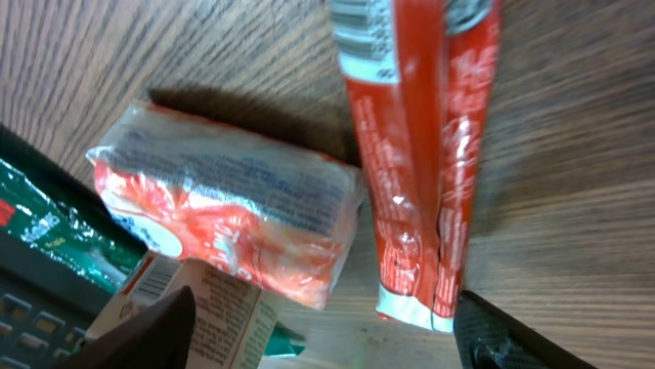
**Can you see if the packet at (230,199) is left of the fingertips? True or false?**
true

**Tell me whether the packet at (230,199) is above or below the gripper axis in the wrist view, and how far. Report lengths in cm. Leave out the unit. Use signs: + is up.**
+3.4

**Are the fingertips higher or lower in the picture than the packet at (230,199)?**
lower

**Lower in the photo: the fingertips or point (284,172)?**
the fingertips

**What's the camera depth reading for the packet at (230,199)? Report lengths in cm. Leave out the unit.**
8.1

